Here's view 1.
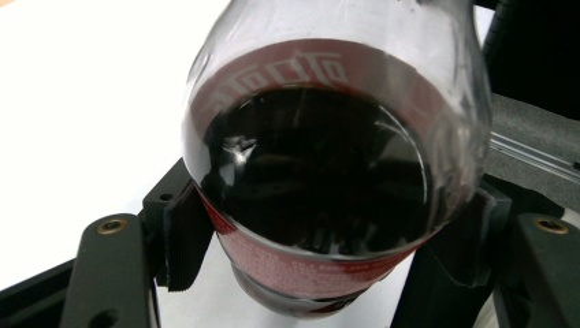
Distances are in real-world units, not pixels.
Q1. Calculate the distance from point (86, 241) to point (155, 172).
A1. 0.159 meters

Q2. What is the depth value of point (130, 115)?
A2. 0.245 meters

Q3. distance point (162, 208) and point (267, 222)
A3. 0.030 meters

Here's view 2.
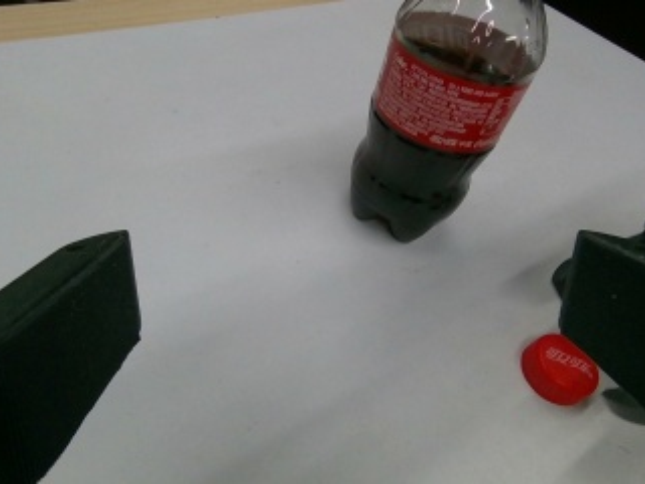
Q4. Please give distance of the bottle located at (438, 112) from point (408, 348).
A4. 0.104 meters

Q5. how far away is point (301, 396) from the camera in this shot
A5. 0.177 meters

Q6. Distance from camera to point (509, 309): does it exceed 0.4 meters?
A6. no

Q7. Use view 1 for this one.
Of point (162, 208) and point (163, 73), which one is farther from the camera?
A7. point (163, 73)

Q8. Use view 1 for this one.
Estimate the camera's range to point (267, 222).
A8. 0.065 meters

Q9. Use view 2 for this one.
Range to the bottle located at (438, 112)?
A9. 0.180 meters

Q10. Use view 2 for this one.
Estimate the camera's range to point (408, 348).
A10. 0.200 meters

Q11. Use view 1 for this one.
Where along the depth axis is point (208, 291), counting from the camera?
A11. 0.170 meters

